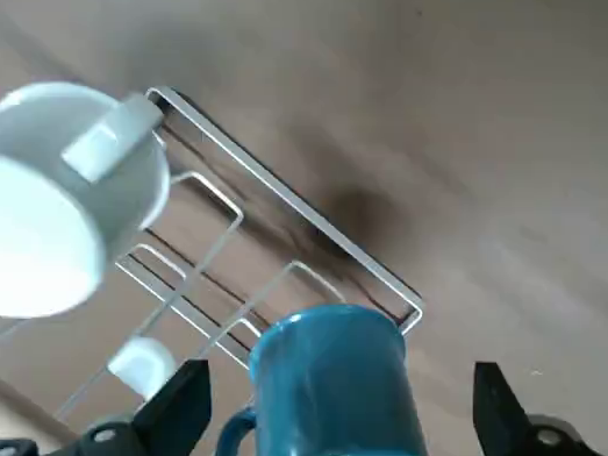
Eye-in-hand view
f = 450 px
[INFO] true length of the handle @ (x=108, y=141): 3.7 cm.
